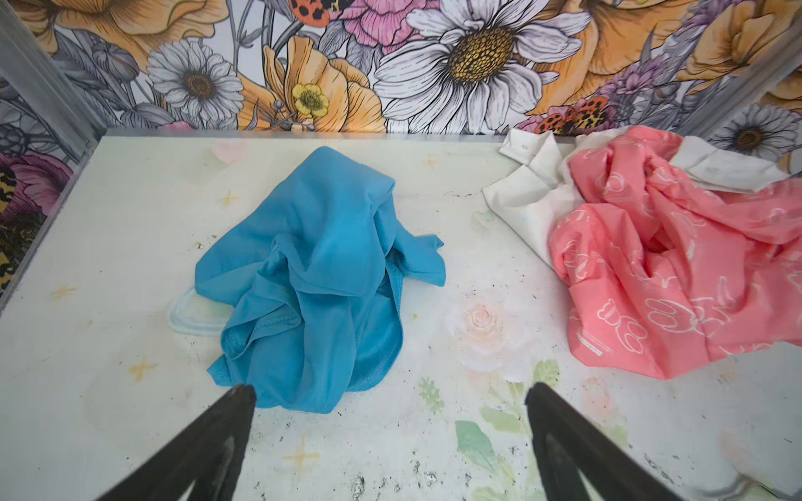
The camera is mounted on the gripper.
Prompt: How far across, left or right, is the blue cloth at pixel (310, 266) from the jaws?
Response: Should be 6.5 centimetres to the left.

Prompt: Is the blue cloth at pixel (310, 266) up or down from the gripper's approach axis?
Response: In the gripper's frame, pointing straight at the blue cloth at pixel (310, 266) requires the gripper to move down.

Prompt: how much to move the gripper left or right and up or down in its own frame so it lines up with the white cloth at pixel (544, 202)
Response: Go 22.4 centimetres to the right and 4.6 centimetres down.

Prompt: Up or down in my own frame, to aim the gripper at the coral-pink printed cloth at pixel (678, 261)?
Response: Move down.

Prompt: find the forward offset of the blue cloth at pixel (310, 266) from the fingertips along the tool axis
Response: 14.1 centimetres along the approach axis.

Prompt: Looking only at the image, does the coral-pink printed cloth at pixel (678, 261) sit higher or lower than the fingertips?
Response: The coral-pink printed cloth at pixel (678, 261) is higher in the image.

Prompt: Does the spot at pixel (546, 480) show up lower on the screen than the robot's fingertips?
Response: Yes.

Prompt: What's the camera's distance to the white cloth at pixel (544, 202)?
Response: It's 40.3 centimetres away.

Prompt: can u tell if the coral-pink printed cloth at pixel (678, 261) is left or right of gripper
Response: Right, judging by the image.

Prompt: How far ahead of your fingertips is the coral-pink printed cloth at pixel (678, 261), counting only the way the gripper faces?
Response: 19.1 centimetres or so.

